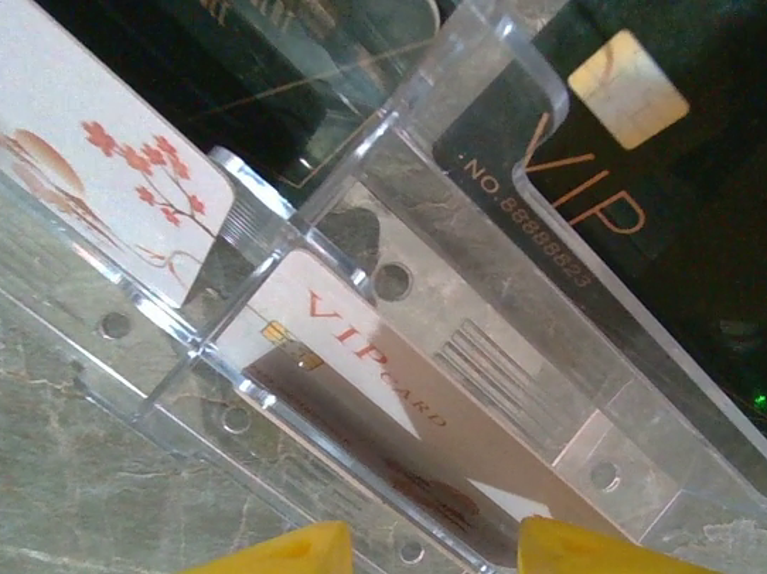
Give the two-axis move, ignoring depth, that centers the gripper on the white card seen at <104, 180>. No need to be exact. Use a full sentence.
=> You point straight at the white card seen at <104, 180> after moving 0.05 m left and 0.06 m up.
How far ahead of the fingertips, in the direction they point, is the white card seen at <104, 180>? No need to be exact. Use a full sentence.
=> The forward distance from the fingertips along the gripper's axis to the white card seen at <104, 180> is 0.02 m.
